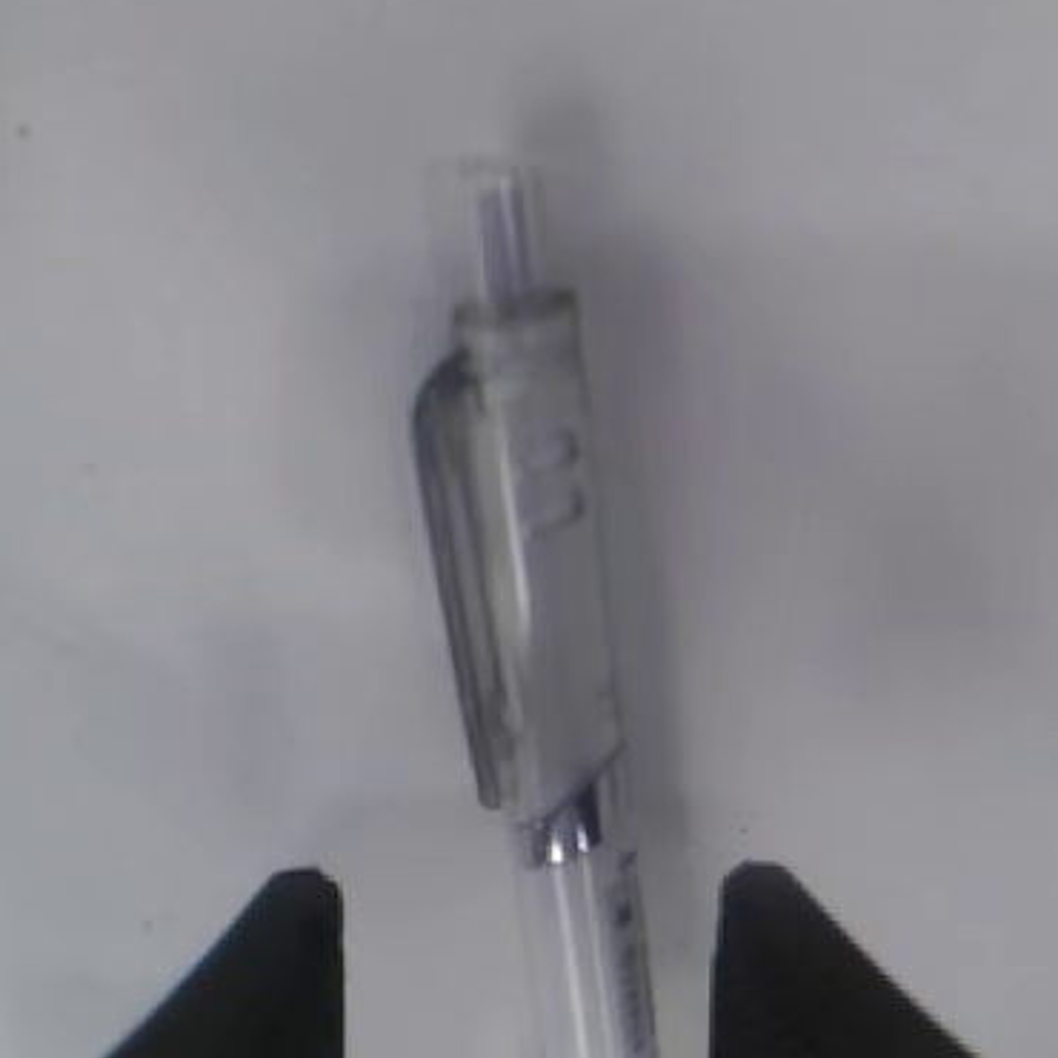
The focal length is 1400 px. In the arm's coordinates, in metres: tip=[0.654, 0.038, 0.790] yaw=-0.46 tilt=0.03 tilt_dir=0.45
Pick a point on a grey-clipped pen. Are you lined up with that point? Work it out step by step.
Grey-clipped pen: pixel (559, 790)
Spot straight below the gripper: (523, 885)
Gap right in the image: about 0.004 m
Gap up in the image: about 0.010 m
Image right, in the arm's axes = (cos(yaw), sin(yaw)) = (cos(-0.46), sin(-0.46)) = (0.896, -0.444)
Image up, in the arm's axes = (-sin(yaw), cos(yaw)) = (0.444, 0.896)
Move = gap right * image right + gap up * image up = 0.004 * (0.896, -0.444) + 0.010 * (0.444, 0.896) = (0.008, 0.007) m
Target = tip + move = (0.654, 0.038) + (0.008, 0.007) = (0.662, 0.045) m
Length of the move = sqrt(0.008^2 + 0.007^2) = 0.011 m
Lined up (within 0.02 m)? 0.011 < 0.02, so yes
